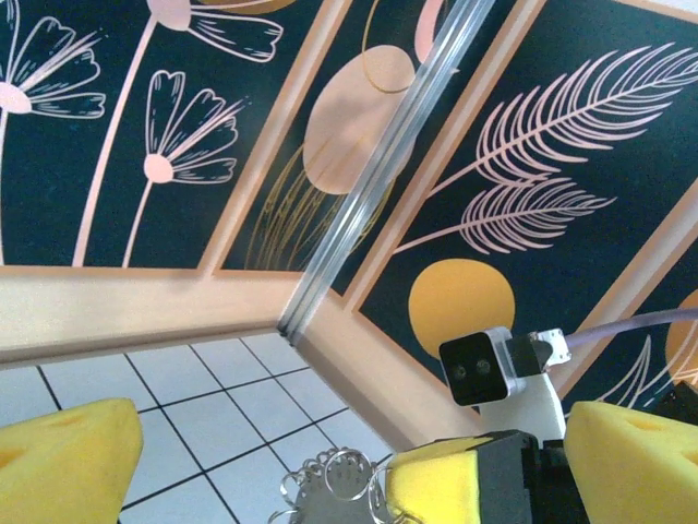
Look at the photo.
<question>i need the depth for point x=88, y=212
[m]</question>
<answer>0.455 m</answer>
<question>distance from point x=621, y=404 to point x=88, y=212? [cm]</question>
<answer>71.0 cm</answer>
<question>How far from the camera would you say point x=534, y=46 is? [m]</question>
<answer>0.655 m</answer>
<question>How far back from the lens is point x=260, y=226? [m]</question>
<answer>0.666 m</answer>
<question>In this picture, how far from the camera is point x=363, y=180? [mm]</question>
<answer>781 mm</answer>
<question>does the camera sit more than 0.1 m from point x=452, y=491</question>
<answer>Yes</answer>
